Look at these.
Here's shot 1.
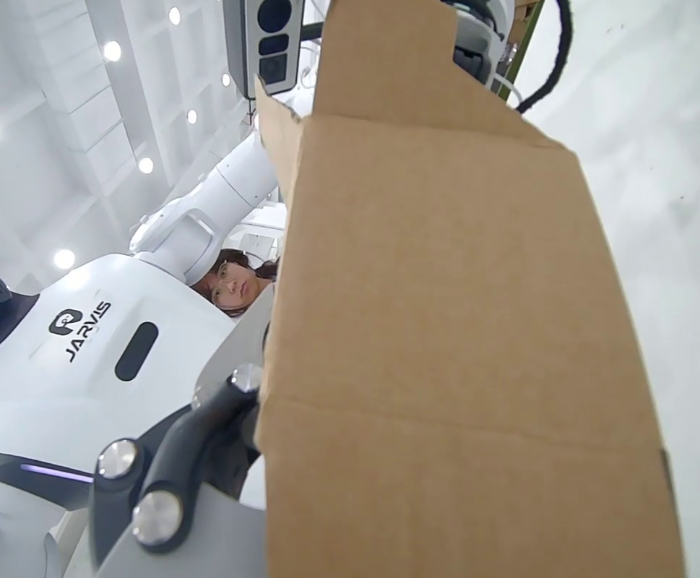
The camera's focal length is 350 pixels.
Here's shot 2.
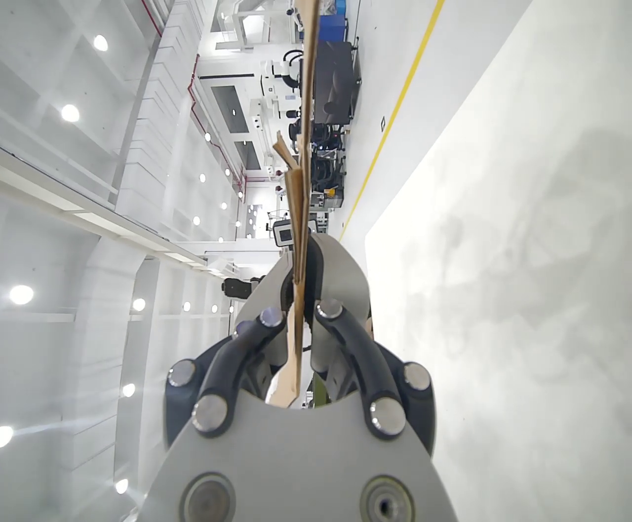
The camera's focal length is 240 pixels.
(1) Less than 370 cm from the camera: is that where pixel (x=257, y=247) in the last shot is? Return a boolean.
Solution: False
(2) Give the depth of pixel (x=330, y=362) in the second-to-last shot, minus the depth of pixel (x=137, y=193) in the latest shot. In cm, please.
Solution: -412 cm.
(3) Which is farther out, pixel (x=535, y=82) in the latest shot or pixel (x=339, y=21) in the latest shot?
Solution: Pixel (x=339, y=21) in the latest shot.
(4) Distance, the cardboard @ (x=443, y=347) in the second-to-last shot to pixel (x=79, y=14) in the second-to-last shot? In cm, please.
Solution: 569 cm.
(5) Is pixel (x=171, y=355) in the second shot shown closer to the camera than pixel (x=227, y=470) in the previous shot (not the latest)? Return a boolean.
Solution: False
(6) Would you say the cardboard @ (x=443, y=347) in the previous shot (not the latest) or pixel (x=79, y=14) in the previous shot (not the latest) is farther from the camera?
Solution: Pixel (x=79, y=14) in the previous shot (not the latest).
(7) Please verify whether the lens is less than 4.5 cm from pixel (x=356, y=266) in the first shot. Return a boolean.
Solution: False
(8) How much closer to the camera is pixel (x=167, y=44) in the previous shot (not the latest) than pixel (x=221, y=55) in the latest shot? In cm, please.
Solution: 96 cm.
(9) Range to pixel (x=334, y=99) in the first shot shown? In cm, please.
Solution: 9 cm.
